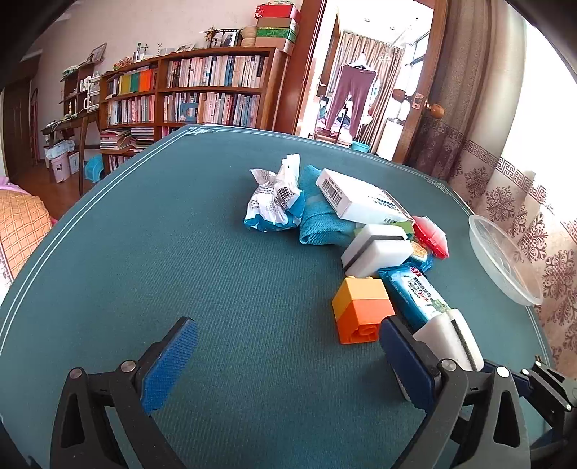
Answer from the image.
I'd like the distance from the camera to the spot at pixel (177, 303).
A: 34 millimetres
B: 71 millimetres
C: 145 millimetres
C
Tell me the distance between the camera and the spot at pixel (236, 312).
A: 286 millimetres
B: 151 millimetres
B
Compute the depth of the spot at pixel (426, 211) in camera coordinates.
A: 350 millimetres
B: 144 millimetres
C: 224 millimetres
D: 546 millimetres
A
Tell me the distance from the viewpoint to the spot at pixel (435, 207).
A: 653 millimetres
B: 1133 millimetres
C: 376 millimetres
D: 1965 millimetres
C
